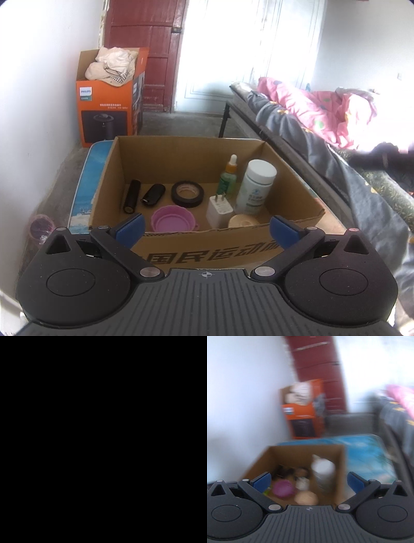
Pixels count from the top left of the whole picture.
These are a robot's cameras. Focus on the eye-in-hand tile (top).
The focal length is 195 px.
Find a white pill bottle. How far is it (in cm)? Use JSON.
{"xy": [255, 186], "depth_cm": 30.7}
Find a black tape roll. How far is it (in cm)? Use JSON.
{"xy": [187, 194], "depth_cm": 37.7}
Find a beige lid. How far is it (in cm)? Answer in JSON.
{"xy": [243, 221], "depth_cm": 29.3}
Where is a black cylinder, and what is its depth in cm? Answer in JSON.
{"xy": [131, 196], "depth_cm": 33.1}
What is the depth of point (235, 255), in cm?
24.3
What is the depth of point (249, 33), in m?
1.624
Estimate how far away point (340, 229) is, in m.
0.364
